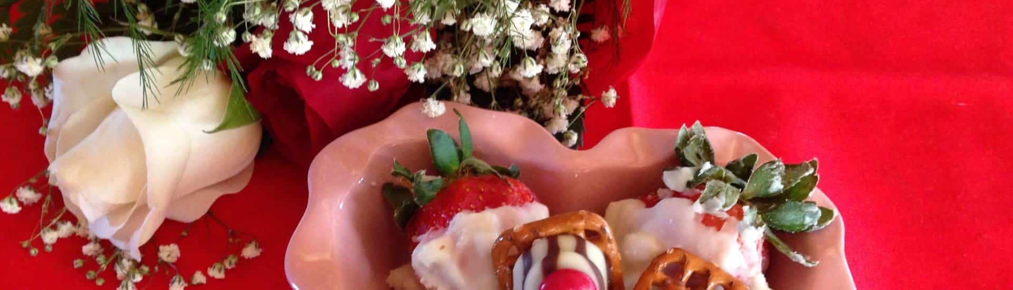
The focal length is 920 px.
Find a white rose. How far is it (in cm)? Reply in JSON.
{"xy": [141, 143], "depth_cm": 25.4}
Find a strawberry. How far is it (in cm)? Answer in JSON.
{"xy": [452, 185], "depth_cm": 24.2}
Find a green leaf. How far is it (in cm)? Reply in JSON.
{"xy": [792, 216], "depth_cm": 23.7}
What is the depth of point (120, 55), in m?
0.254
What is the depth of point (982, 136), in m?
0.341
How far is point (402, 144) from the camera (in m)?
0.251
